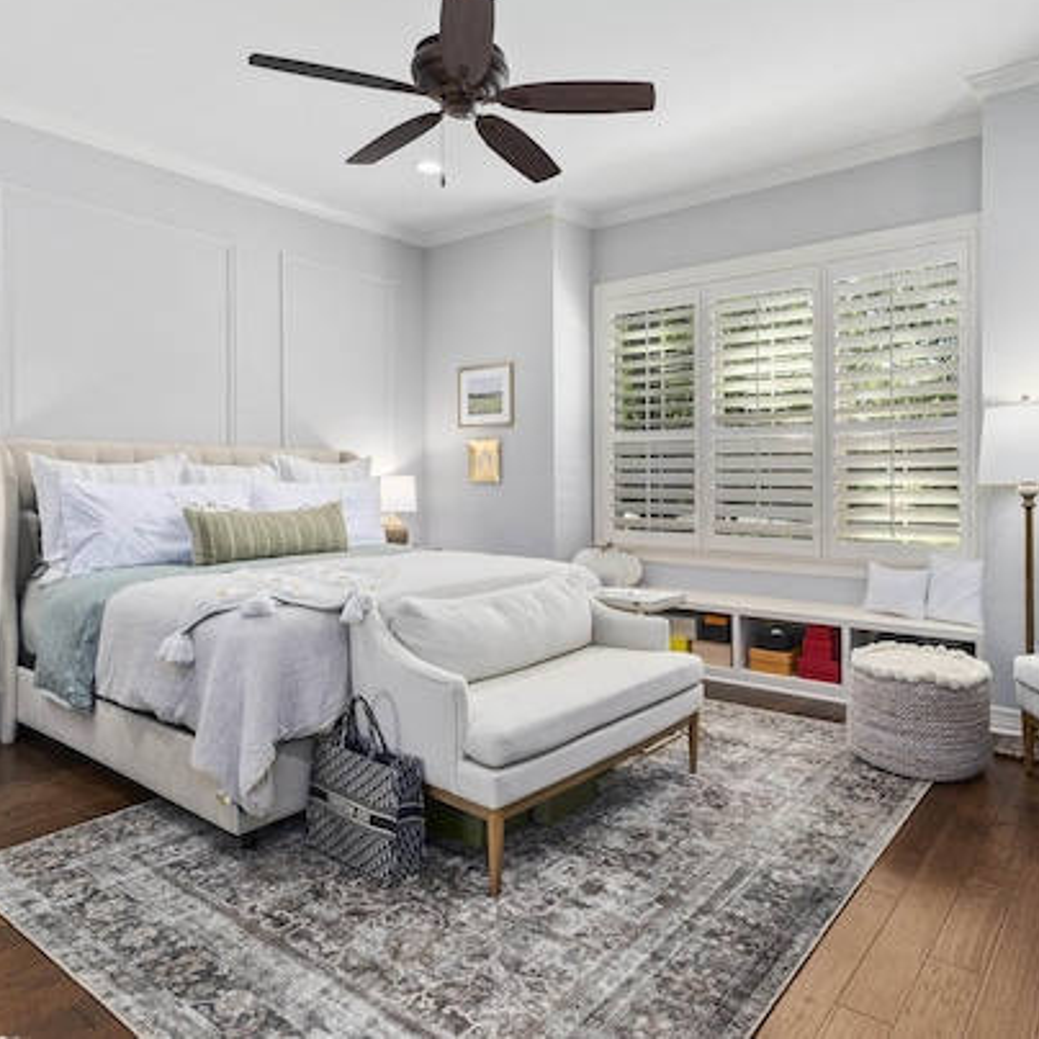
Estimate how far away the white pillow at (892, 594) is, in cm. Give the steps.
Edges: (865, 586), (927, 594)
Physical size ≈ 33.1 cm
Size in pixels = √((927 - 865)² + (594 - 586)²) = 63 px
Focal length ≈ 770 px
Distance = focal length · physical size / size in pixels = 770 · 33.1 / 63 = 404.6 cm
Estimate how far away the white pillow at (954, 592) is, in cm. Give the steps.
Edges: (954, 557), (954, 623)
Physical size ≈ 33.5 cm
Size in pixels = 623 - 557 = 66 px
Distance = focal length · physical size / size in pixels = 770 · 33.5 / 66 = 390.8 cm
